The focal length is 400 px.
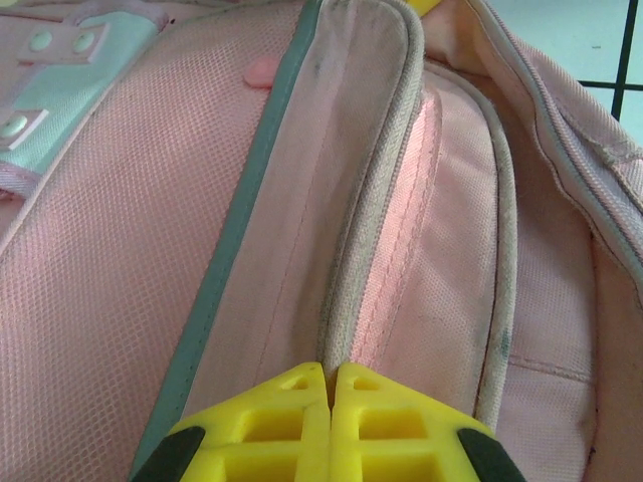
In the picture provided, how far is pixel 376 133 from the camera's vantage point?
0.119 metres

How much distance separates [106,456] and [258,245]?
0.078 meters

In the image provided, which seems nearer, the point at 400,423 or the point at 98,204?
the point at 400,423

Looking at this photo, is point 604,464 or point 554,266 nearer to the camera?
point 604,464

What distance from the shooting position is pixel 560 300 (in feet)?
0.410

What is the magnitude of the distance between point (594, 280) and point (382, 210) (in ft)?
0.247

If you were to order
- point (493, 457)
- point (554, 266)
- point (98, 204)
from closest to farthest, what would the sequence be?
point (493, 457), point (554, 266), point (98, 204)

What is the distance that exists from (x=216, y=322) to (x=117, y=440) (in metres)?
0.046

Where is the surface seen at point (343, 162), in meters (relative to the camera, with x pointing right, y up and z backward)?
(0.007, 0.025, -0.124)

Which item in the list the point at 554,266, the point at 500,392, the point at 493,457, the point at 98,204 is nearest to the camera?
the point at 493,457

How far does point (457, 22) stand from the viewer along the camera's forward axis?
17.0 centimetres

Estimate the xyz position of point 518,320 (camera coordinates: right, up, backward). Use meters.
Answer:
(0.063, -0.025, -0.125)

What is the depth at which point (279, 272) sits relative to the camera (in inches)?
4.71

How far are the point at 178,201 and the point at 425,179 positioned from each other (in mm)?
91

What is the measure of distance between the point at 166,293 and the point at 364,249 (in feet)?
0.238

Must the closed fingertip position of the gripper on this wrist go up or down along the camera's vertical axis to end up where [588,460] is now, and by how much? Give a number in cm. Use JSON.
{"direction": "down", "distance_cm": 2.8}

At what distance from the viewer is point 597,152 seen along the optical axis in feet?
0.440

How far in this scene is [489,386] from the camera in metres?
0.108

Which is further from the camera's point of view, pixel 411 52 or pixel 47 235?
pixel 47 235

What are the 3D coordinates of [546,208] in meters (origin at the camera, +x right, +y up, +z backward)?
(0.080, 0.012, -0.139)

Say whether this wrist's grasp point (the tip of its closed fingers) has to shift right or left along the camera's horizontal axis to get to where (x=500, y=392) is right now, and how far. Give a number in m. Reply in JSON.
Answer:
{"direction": "right", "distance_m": 0.048}

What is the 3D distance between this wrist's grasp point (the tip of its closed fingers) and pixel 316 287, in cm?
2.7

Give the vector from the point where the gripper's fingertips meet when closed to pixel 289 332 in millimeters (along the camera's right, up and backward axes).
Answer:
(-10, 10, -15)

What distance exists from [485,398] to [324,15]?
0.142 m

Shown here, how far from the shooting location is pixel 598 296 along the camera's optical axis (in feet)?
0.403

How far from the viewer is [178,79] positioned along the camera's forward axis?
0.169 metres

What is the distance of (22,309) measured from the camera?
0.139 meters
